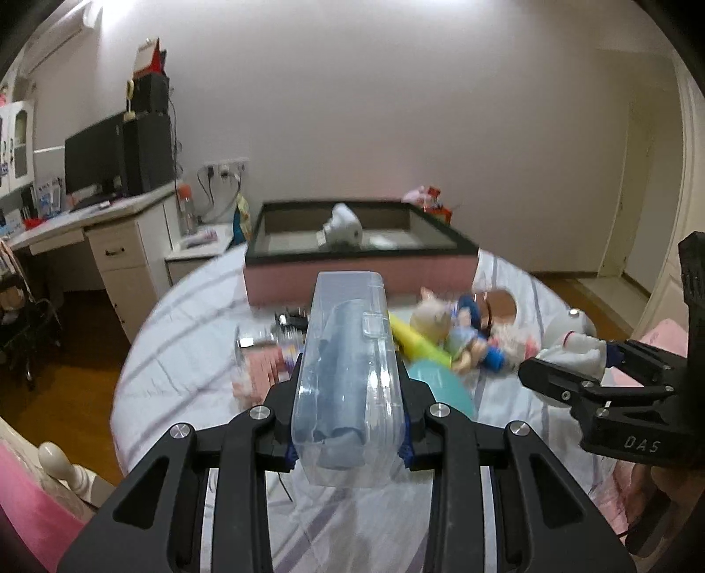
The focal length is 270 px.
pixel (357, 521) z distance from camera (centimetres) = 11
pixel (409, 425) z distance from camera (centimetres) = 7
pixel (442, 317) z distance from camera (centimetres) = 22
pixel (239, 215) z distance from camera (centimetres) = 118
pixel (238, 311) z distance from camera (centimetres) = 27
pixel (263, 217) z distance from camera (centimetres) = 44
